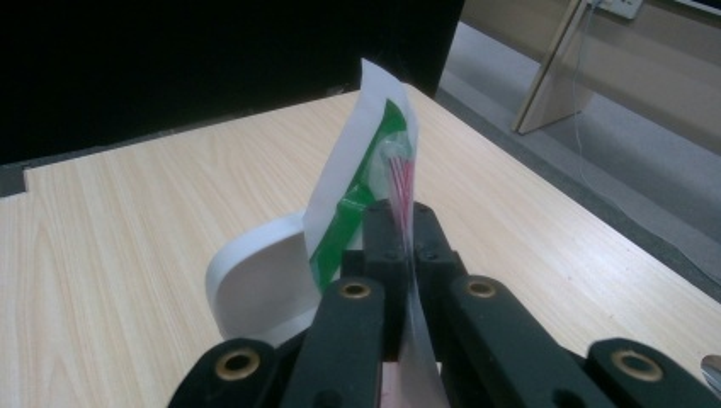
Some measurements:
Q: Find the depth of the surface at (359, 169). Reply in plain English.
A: Somewhere near 12.8 centimetres.
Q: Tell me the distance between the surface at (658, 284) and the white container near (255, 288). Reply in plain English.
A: Around 42.9 centimetres.
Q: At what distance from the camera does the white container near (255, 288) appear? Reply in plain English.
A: Roughly 15.2 centimetres.
